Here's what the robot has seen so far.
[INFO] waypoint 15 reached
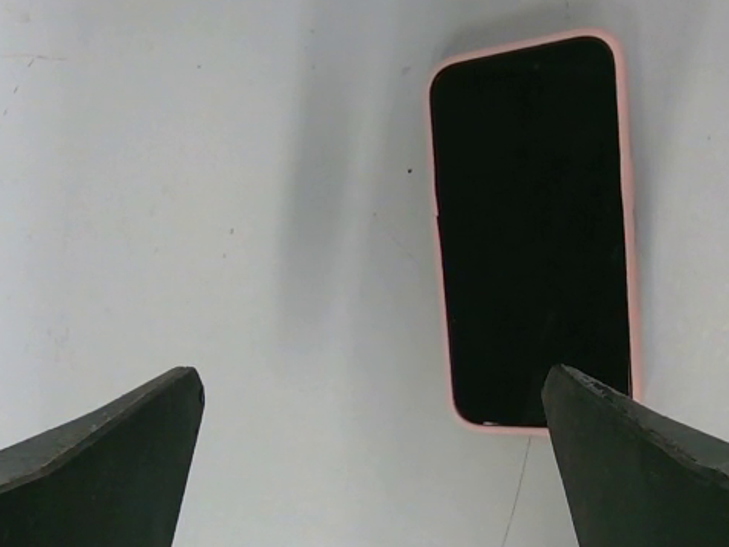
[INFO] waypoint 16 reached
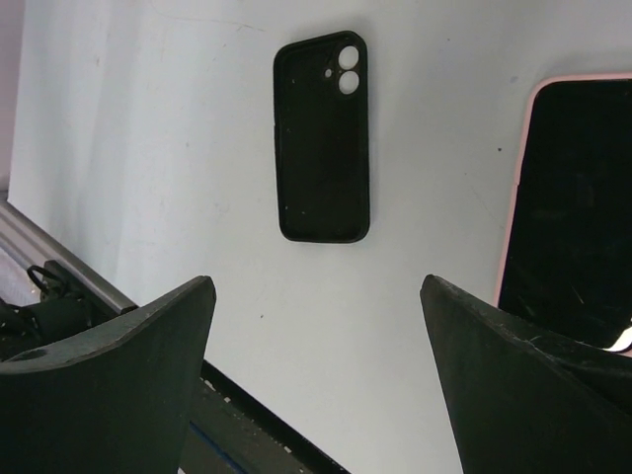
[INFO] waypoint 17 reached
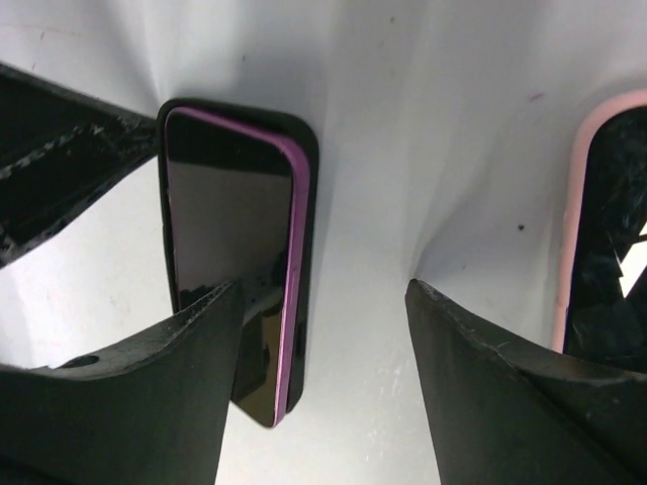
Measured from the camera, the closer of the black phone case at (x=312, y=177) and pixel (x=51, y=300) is the black phone case at (x=312, y=177).
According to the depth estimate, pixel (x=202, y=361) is 10.2 centimetres from the camera.
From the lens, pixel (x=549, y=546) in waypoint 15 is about 24.7 centimetres away.
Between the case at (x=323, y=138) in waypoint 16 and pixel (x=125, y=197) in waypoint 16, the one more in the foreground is the case at (x=323, y=138) in waypoint 16.
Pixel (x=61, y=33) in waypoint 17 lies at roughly 19.8 centimetres from the camera.
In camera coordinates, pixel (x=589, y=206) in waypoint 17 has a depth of 11.2 centimetres.
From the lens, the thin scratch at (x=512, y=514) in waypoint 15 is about 25.2 centimetres away.
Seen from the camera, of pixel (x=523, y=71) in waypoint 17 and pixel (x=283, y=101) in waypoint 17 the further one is pixel (x=283, y=101) in waypoint 17.
